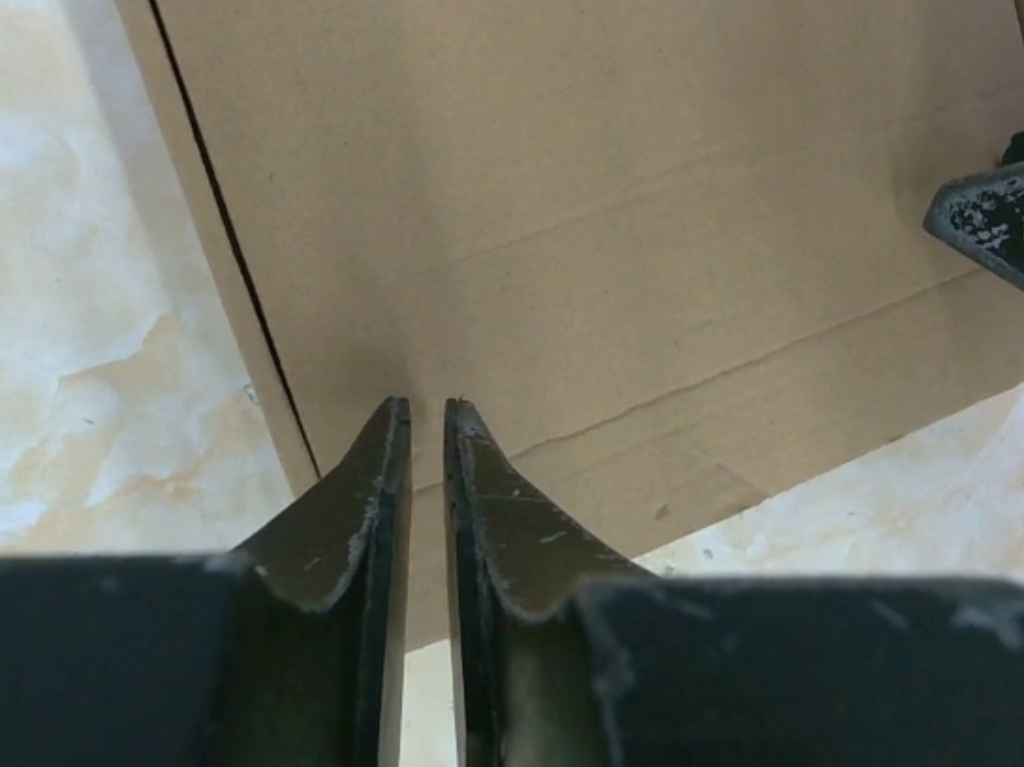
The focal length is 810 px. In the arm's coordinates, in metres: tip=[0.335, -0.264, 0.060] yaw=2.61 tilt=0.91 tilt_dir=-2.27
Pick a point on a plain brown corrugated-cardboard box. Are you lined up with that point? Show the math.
Plain brown corrugated-cardboard box: pixel (575, 108)
Where the gripper would land if lowered vertically: (415, 415)
Gap right in the picture ≈ 0.032 m
Gap up in the picture ≈ 0.062 m
Picture right, in the arm's axes = (cos(yaw), sin(yaw)) = (cos(2.61), sin(2.61)) = (-0.862, 0.507)
Picture up, in the arm's axes = (-sin(yaw), cos(yaw)) = (-0.507, -0.862)
Move = gap right × picture right + gap up × picture up = 0.032 × (-0.862, 0.507) + 0.062 × (-0.507, -0.862) = (-0.059, -0.037) m
Goal = tip + move = (0.335, -0.264) + (-0.059, -0.037) = (0.276, -0.301) m
Length of the move = √((-0.059)² + (-0.037)²) = 0.070 m
Lined up (within 0.02 m)? 0.070 ≥ 0.02, so no
